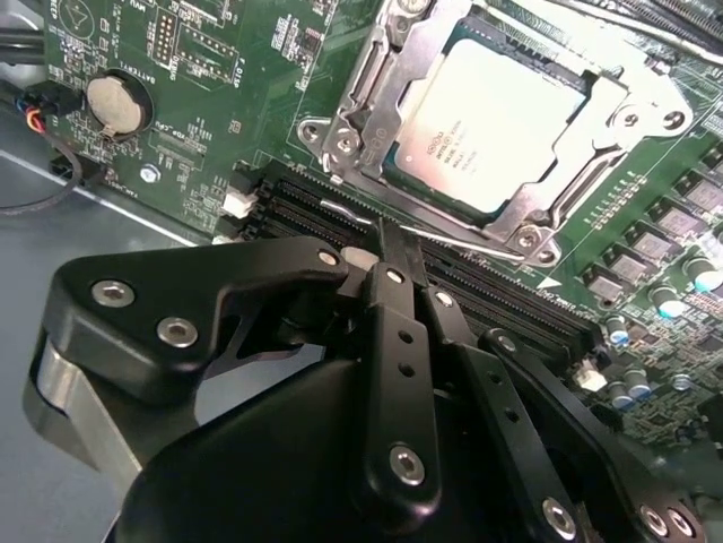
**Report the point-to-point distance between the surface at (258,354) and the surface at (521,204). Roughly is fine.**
4 in

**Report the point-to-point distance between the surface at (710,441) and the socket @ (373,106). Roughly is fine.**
8 in

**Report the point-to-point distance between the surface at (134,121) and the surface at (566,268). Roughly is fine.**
7 in

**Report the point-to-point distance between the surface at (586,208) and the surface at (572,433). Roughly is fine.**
3 in

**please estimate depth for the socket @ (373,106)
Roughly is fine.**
5 in

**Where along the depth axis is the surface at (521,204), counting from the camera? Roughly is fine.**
6 in

